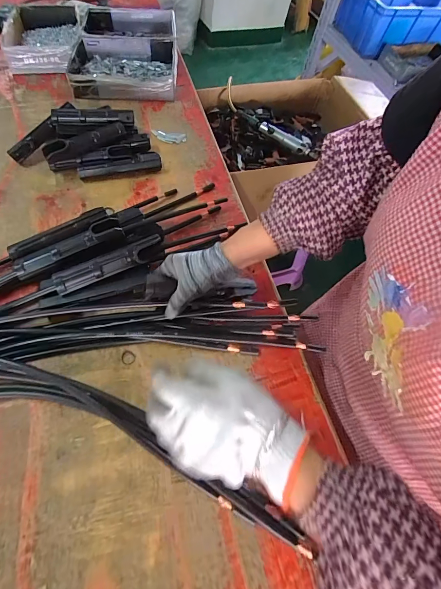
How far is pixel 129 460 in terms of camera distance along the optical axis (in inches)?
16.49

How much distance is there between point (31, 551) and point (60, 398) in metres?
0.134

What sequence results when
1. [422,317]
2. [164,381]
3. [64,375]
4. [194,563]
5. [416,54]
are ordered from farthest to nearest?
[416,54]
[64,375]
[194,563]
[164,381]
[422,317]

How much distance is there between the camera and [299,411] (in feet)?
1.522

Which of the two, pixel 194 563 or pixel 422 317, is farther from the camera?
pixel 194 563

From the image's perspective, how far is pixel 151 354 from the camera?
46.8 centimetres

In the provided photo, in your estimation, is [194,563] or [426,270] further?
[194,563]

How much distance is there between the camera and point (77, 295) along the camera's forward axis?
1.482 feet

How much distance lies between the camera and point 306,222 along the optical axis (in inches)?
14.52

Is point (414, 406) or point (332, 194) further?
point (332, 194)

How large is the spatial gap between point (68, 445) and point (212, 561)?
190 mm

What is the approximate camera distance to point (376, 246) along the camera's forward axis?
284 millimetres

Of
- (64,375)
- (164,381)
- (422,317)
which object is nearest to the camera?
(422,317)

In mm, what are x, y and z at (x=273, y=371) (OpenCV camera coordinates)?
(68, 89, 477)

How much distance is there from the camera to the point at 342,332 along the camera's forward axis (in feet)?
1.685

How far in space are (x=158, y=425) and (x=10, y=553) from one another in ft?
0.647

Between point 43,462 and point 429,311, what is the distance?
41.7 cm

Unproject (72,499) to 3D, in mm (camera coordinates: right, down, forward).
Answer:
(-162, 205, 399)

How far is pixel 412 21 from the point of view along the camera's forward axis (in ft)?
3.750

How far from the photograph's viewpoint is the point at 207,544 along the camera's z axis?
15.84 inches

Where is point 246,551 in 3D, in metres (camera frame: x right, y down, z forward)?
(0.022, 0.244, 0.405)

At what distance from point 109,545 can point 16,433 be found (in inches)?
6.14

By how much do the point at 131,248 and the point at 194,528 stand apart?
32.2 centimetres
